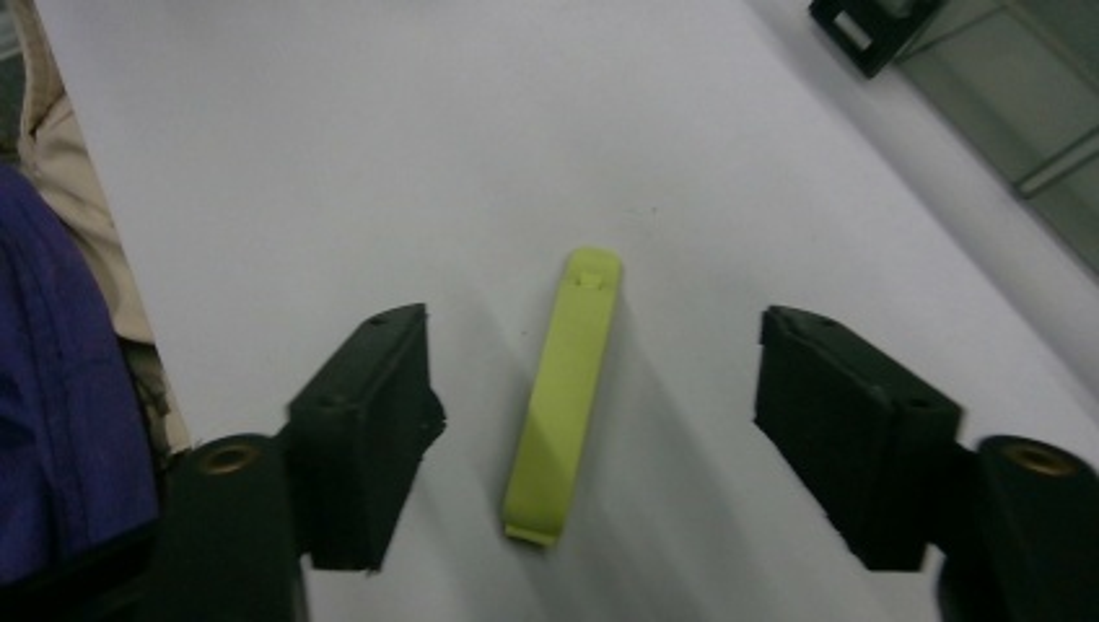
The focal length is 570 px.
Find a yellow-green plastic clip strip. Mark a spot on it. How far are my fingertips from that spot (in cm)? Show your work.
Where the fingertips would meet: pixel (593, 343), depth ≈ 11.2 cm
Yellow-green plastic clip strip: pixel (563, 395), depth ≈ 11.9 cm
Ahead = object depth - fingertip depth = 11.9 - 11.2 = 0.7 cm
Right of the fingertips ≈ -0.6 cm
Down from the fingertips ≈ 1.1 cm
Total distance = sqrt(ahead^2 + right^2 + down^2) = sqrt(0.7^2 + (-0.6)^2 + 1.1^2) = 1.4 cm
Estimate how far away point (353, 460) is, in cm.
6.5
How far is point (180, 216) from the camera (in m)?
0.148
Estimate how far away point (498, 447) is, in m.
0.128
